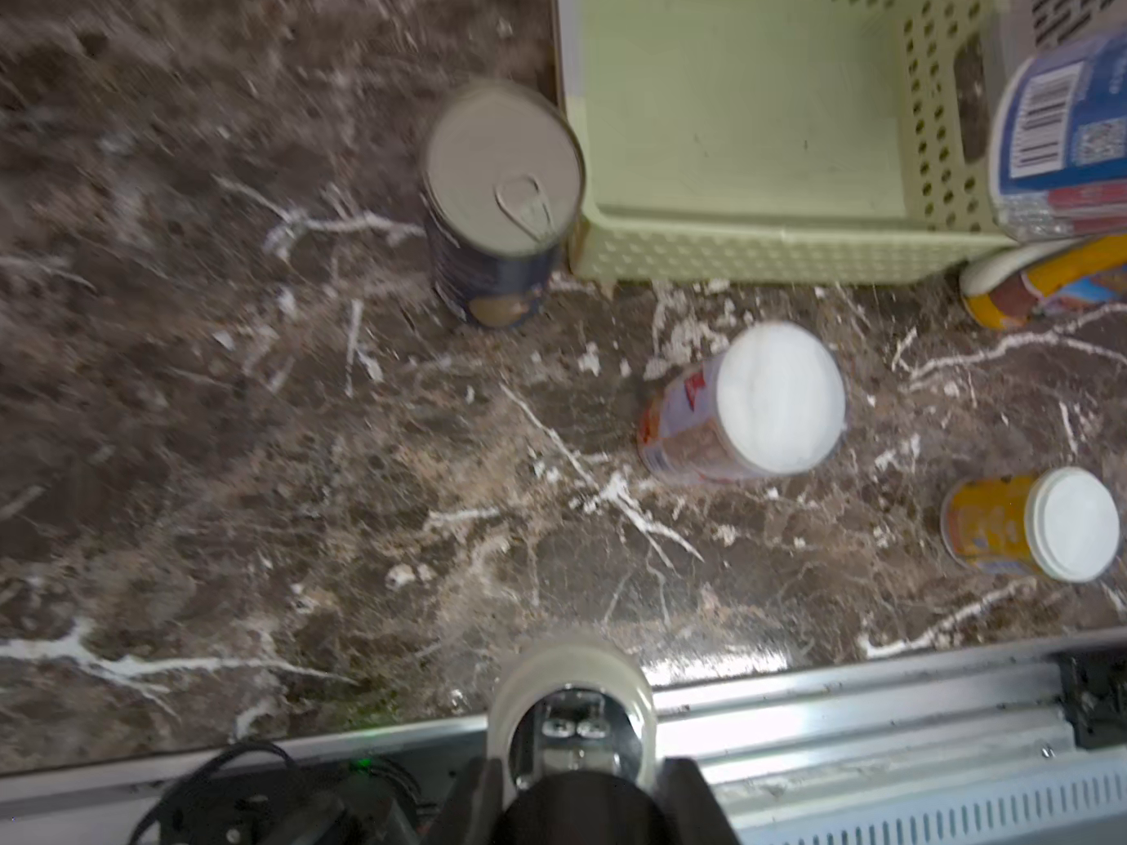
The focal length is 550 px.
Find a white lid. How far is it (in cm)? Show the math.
Location: (1070, 512)
Edge pixels: (1072, 467), (1072, 581)
Span in the image = 581 - 467 = 114 px
True span ≈ 6.6 cm
Depth = focal length · true span / span in the image = 550 · 6.6 / 114 = 31.8 cm
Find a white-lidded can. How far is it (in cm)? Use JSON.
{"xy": [749, 417], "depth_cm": 24.8}
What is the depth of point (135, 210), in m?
0.312
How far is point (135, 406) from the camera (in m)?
0.305
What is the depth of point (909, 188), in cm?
41.0
